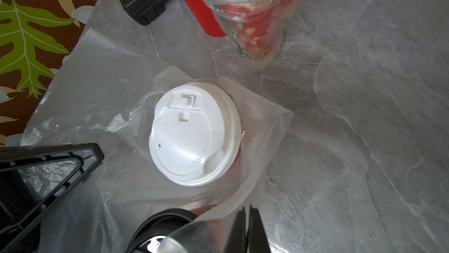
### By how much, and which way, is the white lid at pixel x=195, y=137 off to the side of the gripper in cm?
left: 4.0 cm

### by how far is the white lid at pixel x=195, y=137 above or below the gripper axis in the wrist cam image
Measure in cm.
up: 0.6 cm

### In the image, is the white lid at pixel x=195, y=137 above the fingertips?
yes

